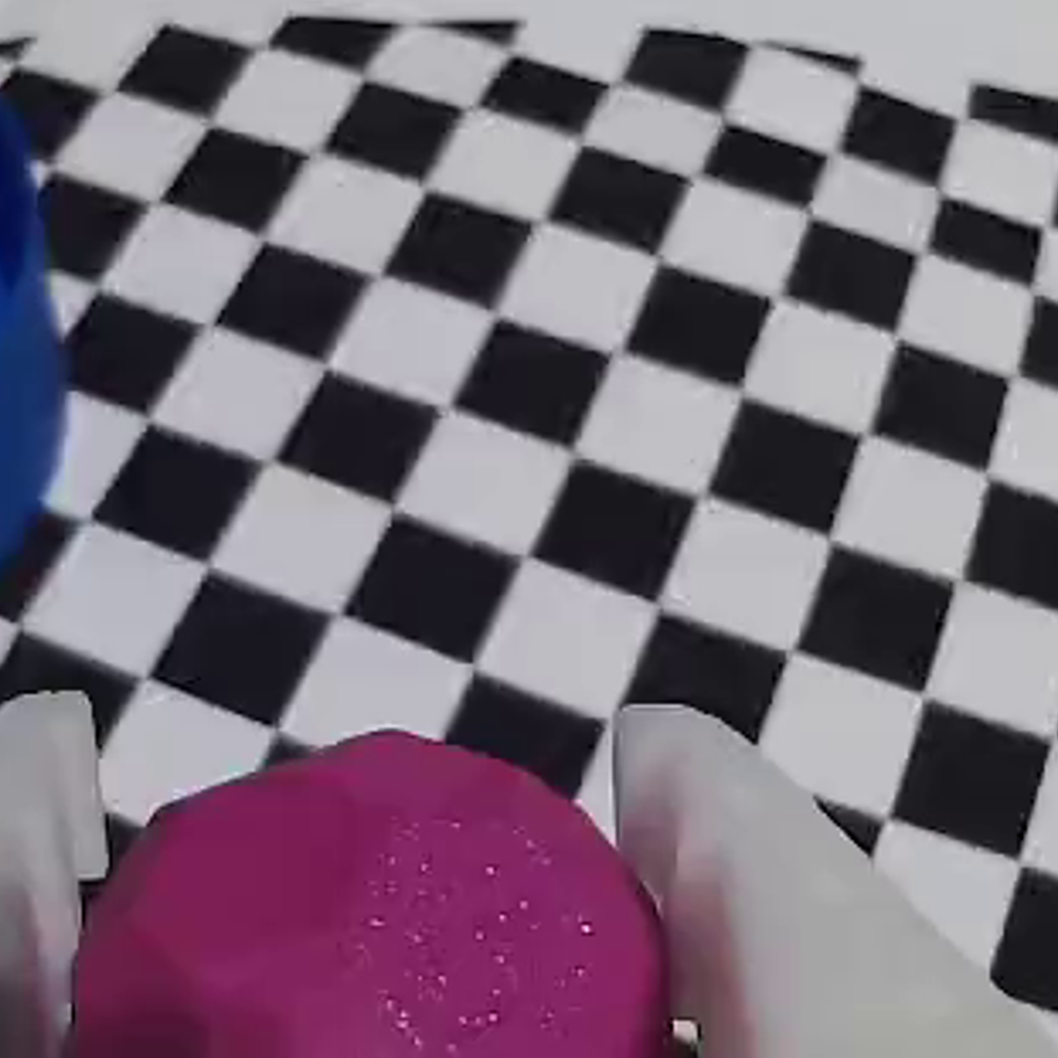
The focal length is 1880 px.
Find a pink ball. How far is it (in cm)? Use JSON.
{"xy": [372, 1035], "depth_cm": 9.0}
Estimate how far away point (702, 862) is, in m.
0.097
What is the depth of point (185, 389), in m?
0.285
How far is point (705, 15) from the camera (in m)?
0.339
